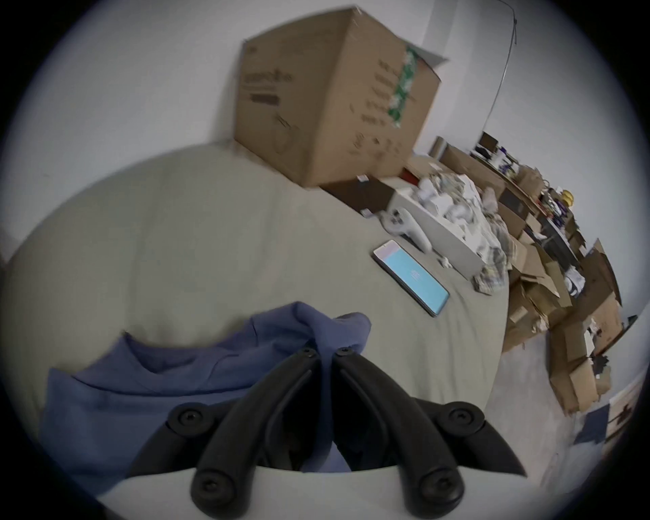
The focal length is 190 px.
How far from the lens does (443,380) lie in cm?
20.4

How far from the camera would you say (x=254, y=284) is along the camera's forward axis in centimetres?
24.9

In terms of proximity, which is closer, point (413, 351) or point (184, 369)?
point (184, 369)

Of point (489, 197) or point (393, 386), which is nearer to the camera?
point (393, 386)

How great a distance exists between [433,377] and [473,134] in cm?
276.9

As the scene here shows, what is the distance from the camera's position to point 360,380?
6.9 cm

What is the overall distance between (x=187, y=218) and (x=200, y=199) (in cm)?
7.1

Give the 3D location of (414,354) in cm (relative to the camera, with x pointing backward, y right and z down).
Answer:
(-22.7, 12.4, 13.0)

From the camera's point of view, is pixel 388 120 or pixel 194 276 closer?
pixel 194 276

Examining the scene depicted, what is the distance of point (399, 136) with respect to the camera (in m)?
0.552

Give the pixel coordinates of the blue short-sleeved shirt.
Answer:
[170, 384]

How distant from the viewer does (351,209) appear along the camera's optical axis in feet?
1.467

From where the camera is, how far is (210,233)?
0.965ft

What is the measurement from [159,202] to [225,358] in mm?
400

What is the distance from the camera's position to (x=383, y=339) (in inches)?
9.34

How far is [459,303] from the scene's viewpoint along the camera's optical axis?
1.036 feet

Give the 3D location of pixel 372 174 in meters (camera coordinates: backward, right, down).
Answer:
(-0.620, 0.165, -0.303)

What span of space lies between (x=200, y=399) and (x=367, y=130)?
0.633 meters
